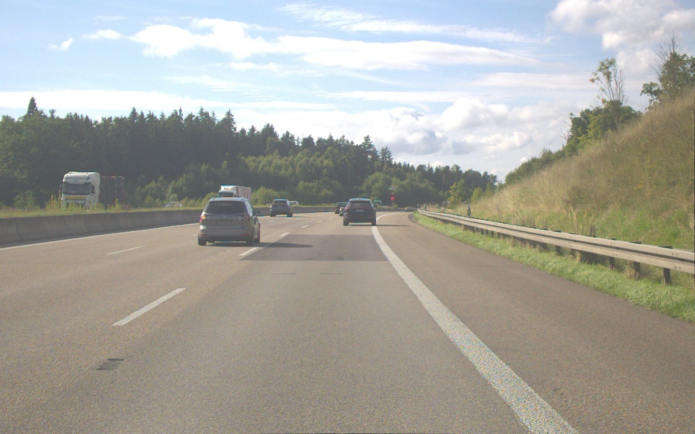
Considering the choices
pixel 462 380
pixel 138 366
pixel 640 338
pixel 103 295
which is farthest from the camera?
pixel 103 295

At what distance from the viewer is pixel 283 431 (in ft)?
26.7

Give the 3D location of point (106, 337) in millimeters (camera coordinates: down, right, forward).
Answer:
(1352, -2603, 13526)

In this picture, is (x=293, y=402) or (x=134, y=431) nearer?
(x=134, y=431)

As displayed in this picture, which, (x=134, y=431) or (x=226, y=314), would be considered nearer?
(x=134, y=431)

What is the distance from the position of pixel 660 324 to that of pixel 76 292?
9.18 m

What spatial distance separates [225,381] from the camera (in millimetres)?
10369

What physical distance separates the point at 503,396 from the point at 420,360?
2.21 m

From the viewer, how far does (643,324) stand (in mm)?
15292

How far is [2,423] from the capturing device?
27.6ft

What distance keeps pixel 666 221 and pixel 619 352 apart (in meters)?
19.8

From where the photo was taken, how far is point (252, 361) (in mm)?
11565

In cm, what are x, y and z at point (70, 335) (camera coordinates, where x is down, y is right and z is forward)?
(135, -305, 1376)

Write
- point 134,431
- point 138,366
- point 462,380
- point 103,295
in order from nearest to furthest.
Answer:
point 134,431, point 462,380, point 138,366, point 103,295

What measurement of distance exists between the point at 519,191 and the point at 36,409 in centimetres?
5616

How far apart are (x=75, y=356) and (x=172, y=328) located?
111 inches

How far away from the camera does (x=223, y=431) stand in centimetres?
804

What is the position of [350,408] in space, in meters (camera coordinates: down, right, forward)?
(1.44, 0.04, 9.14)

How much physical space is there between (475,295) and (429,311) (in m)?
3.34

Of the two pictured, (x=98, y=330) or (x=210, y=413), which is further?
(x=98, y=330)

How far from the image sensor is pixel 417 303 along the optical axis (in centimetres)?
1811

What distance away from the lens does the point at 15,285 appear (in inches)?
827

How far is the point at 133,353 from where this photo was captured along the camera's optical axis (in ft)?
39.6
